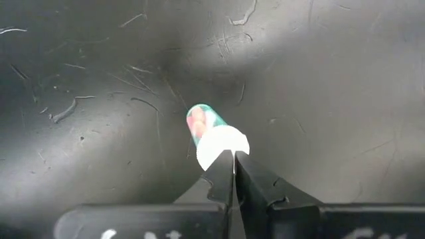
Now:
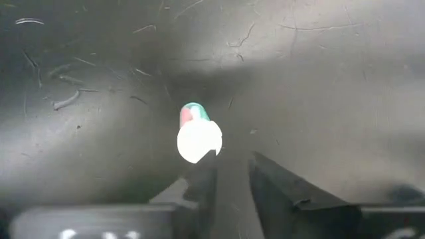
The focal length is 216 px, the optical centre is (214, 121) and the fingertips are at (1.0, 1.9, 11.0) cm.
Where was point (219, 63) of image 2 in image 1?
[225, 47]
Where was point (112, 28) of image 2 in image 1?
[98, 24]
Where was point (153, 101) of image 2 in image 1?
[157, 100]
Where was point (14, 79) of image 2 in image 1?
[7, 96]
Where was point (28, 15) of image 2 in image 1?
[7, 25]
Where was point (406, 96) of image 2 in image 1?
out of view
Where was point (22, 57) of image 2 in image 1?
[11, 71]
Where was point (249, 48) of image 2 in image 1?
[257, 25]
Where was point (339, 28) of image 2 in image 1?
out of view
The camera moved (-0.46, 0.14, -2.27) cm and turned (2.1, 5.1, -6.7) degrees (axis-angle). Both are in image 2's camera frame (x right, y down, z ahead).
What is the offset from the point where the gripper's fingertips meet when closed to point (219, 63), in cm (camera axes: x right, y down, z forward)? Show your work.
Same point in image 1: (225, 47)
Lens distortion: small
Without the rotation = (225, 47) rotated by (-2.1, -5.1, 6.7) degrees = (214, 57)
Disparity in y = 57 - 63 = -6 px, too small to triangulate
Depth by eye ≈ 17.7 cm
Right of the camera = (x - centre x) * depth / focal length = (219 - 214) * 17.7 / 216 = 0.4 cm
Down from the camera = (y - centre y) * depth / focal length = (63 - 121) * 17.7 / 216 = -4.8 cm
From the fingertips = (right, down, depth) - fingertips = (0.4, -4.8, 17.7) - (1.0, 1.9, 11.0) = (-0.6, -6.7, 6.7) cm
Between the fingers? no
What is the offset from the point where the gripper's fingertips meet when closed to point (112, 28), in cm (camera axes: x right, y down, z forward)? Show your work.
Same point in image 1: (98, 24)
Lens distortion: small
Without the rotation = (98, 24) rotated by (-2.1, -5.1, 6.7) degrees = (87, 14)
Disparity in x = 87 - 112 = -25 px
Pixels from centre = 87 - 214 = -127 px
Depth = (focal length * move right - pixels from centre * move ahead) / disparity = (216 * (-0.46) - (-127) * (-2.27)) / (-25) = (-99.36 - 288.29) / (-25) = -387.65 / (-25) = 15.5 cm
Right of the camera = (x - centre x) * depth / focal length = (112 - 214) * 15.5 / 216 = -7.3 cm
Down from the camera = (y - centre y) * depth / focal length = (28 - 121) * 15.5 / 216 = -6.7 cm
From the fingertips = (right, down, depth) - fingertips = (-7.3, -6.7, 15.5) - (1.0, 1.9, 11.0) = (-8.3, -8.6, 4.5) cm
Between the fingers? no
